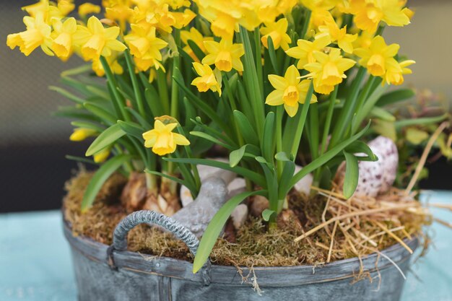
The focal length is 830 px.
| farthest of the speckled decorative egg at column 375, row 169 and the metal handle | The speckled decorative egg |
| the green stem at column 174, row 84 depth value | 69.7 centimeters |
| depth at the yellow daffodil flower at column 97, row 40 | 63.4 centimeters |
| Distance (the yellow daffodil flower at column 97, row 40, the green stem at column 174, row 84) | 8.9 centimeters |
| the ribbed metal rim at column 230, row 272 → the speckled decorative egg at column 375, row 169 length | 18.7 centimeters |
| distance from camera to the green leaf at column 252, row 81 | 65.3 centimeters |
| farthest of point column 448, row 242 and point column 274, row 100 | Point column 448, row 242 |
